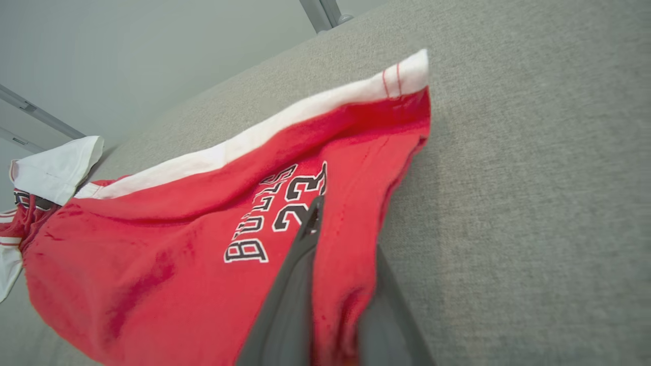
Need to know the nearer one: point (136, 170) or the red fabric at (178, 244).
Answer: The red fabric at (178, 244).
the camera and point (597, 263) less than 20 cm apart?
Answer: Yes.
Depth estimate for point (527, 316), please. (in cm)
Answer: About 8.5 cm.
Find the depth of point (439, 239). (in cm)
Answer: About 10.9 cm.
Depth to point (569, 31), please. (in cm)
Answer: About 13.2 cm.
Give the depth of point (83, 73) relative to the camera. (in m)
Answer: About 0.663 m.
